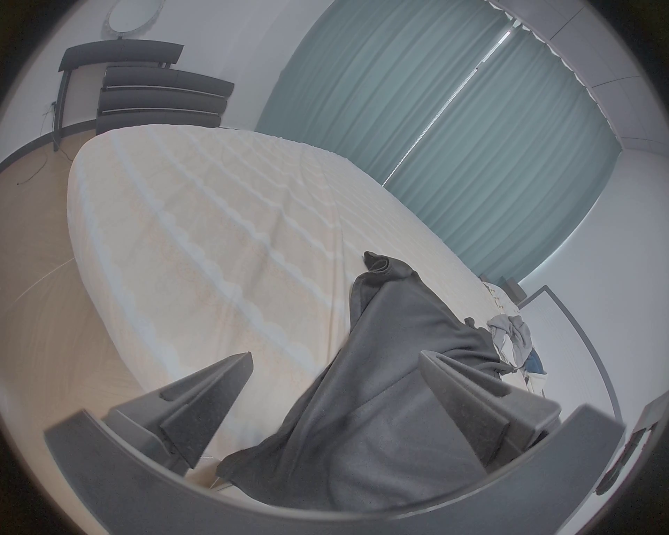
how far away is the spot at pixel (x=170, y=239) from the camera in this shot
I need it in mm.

roughly 140 mm

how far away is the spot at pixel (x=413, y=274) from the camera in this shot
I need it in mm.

roughly 367 mm

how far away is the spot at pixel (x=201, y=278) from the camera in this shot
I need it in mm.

roughly 139 mm

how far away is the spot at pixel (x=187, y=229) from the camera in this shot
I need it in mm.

roughly 158 mm

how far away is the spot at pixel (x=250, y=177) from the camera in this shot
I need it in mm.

roughly 296 mm

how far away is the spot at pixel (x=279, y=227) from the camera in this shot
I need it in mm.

roughly 245 mm

